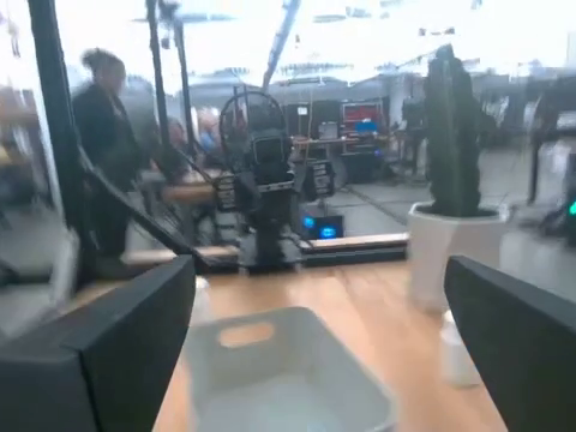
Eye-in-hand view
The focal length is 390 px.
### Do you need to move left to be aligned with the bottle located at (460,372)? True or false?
False.

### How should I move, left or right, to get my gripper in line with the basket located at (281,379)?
left

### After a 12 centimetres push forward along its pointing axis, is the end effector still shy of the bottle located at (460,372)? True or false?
True.

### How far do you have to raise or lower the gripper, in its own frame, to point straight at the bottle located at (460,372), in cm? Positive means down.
23.9

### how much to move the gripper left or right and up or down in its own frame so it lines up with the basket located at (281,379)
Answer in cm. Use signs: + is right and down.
[-1.9, 26.0]

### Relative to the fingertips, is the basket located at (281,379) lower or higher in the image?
Lower.

